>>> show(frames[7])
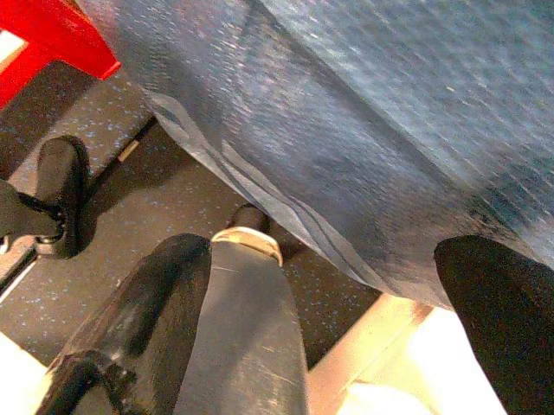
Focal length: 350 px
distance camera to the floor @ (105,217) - 0.586 meters
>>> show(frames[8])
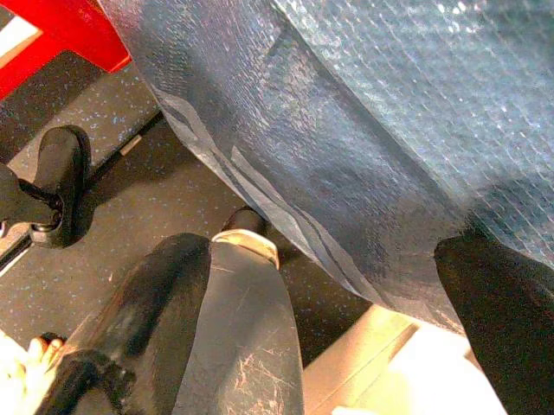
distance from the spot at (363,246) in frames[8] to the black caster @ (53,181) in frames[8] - 0.539 meters
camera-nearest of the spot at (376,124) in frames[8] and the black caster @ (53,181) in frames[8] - the spot at (376,124) in frames[8]
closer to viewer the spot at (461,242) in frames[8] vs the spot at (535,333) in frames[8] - the spot at (535,333) in frames[8]
